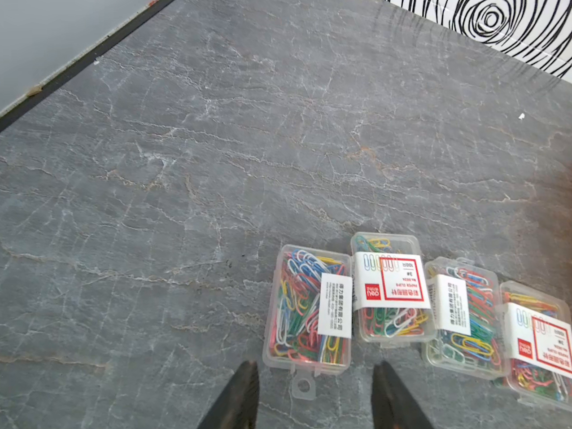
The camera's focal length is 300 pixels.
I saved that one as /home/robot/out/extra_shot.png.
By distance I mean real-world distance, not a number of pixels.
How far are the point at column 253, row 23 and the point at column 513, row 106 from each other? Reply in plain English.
The 3D distance between the point at column 253, row 23 and the point at column 513, row 106 comes to 33.9 cm.
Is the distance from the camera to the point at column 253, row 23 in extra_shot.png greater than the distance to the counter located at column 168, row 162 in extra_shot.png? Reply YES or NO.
YES.
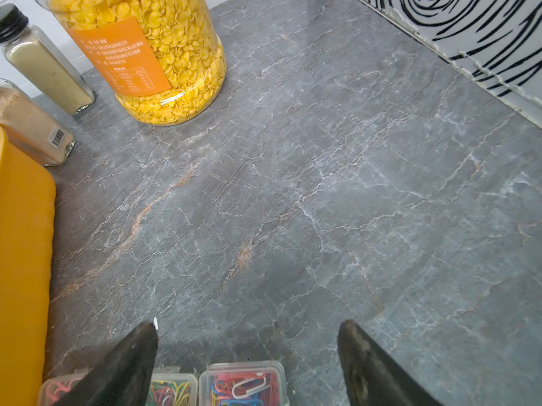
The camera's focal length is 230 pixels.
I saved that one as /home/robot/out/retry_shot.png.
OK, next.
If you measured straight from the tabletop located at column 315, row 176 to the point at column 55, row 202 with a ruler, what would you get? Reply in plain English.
A straight line from the tabletop located at column 315, row 176 to the point at column 55, row 202 would be 27.7 cm long.
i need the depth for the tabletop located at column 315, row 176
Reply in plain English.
The estimated depth of the tabletop located at column 315, row 176 from the camera is 20.9 cm.
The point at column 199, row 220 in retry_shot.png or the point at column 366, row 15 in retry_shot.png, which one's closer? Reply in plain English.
Between the point at column 366, row 15 in retry_shot.png and the point at column 199, row 220 in retry_shot.png, the one closer to the camera is the point at column 199, row 220 in retry_shot.png.
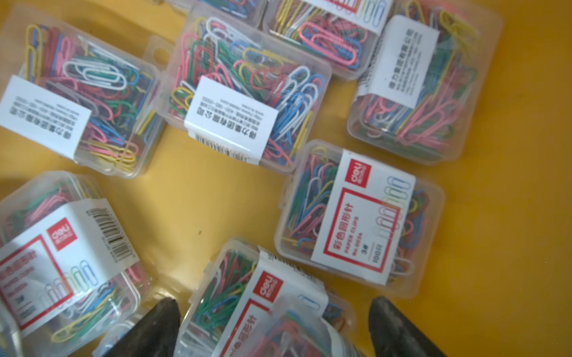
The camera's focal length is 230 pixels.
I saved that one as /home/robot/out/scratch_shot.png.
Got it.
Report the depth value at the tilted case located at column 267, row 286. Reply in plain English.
The z-distance from the camera to the tilted case located at column 267, row 286 is 9.7 cm.
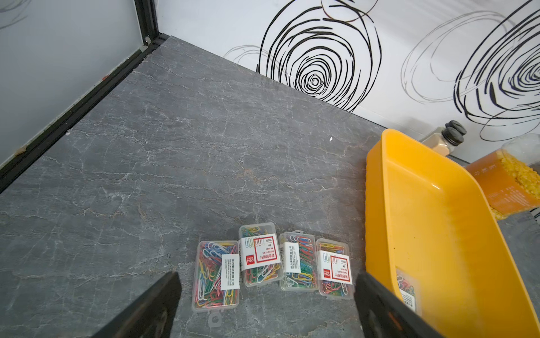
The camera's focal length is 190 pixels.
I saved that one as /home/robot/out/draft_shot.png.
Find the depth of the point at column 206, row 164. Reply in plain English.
The camera sees the point at column 206, row 164 at a depth of 31.3 cm.
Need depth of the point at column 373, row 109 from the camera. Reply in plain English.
The distance from the camera to the point at column 373, row 109 comes out to 56.1 cm.
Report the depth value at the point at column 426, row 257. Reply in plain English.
From the look of it, the point at column 426, row 257 is 35.1 cm from the camera.
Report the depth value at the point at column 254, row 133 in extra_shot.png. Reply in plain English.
In camera coordinates, the point at column 254, row 133 in extra_shot.png has a depth of 27.7 cm.
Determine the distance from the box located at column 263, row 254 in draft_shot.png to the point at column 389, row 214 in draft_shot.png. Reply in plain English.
The vector from the box located at column 263, row 254 in draft_shot.png to the point at column 389, row 214 in draft_shot.png has a length of 19.8 cm.
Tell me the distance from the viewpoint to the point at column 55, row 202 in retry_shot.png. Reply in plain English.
The distance from the camera to the point at column 55, row 202 in retry_shot.png comes out to 22.5 cm.
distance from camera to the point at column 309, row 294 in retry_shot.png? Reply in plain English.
Relative to the camera, the point at column 309, row 294 in retry_shot.png sits at a depth of 17.0 cm.
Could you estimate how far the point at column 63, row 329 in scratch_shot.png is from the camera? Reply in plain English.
Looking through the camera, the point at column 63, row 329 in scratch_shot.png is about 9.3 cm away.
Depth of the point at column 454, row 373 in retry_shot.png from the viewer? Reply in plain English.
The camera sees the point at column 454, row 373 in retry_shot.png at a depth of 14.6 cm.
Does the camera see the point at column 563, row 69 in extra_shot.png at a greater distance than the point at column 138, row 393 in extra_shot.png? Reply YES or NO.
YES.
